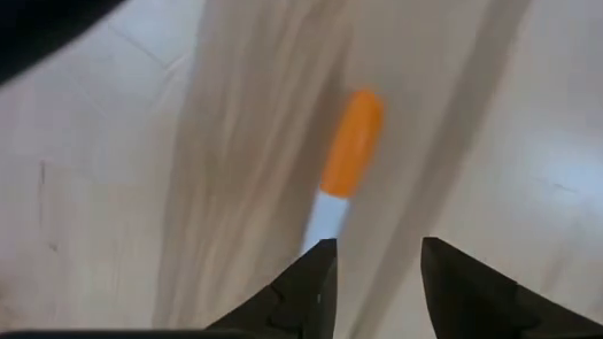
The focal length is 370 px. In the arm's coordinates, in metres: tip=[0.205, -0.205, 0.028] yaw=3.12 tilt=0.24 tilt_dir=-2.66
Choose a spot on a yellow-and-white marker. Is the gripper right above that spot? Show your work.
Yellow-and-white marker: at (361, 125)
Where the gripper would land: (355, 219)
Gap right in the picture ≈ -0.001 m
Gap up in the picture ≈ 0.036 m
Picture right, in the arm's axes = (cos(yaw), sin(yaw)) = (cos(3.12), sin(3.12)) = (-1.000, 0.022)
Picture up, in the arm's axes = (-sin(yaw), cos(yaw)) = (-0.022, -1.000)
Move = gap right × picture right + gap up × picture up = -0.001 × (-1.000, 0.022) + 0.036 × (-0.022, -1.000) = (0.000, -0.036) m
Goal = tip + move = (0.205, -0.205) + (0.000, -0.036) = (0.205, -0.241) m
Length of the move = √(0.000² + (-0.036)²) = 0.036 m
Lined up (within 0.02 m)? 0.036 ≥ 0.02, so no
